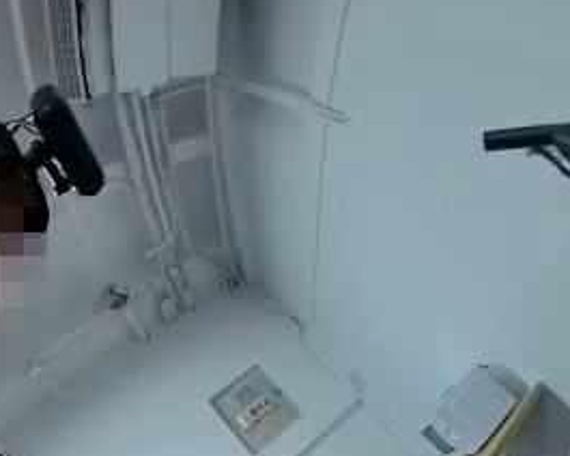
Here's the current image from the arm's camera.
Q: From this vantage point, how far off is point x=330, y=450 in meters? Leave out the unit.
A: 1.96
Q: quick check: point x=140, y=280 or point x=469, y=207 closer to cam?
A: point x=469, y=207
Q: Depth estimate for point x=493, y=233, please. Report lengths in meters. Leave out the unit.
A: 0.99
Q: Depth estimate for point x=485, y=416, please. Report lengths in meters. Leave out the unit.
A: 0.93
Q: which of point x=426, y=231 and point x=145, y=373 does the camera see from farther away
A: point x=145, y=373
